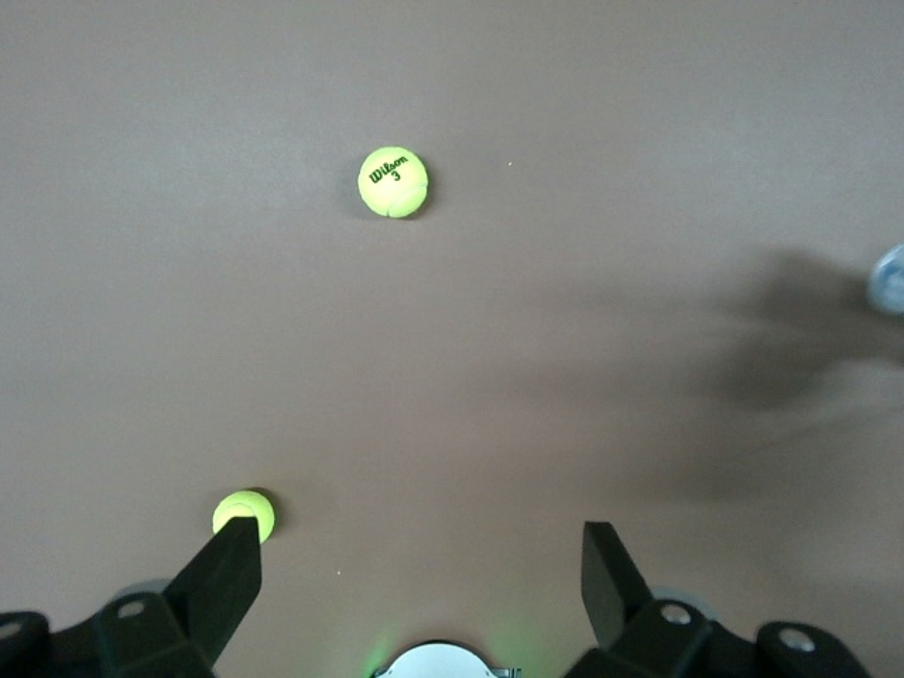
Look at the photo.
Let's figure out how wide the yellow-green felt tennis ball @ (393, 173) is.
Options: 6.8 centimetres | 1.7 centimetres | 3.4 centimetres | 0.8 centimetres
6.8 centimetres
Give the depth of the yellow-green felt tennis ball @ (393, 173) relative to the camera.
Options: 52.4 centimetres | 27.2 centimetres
52.4 centimetres
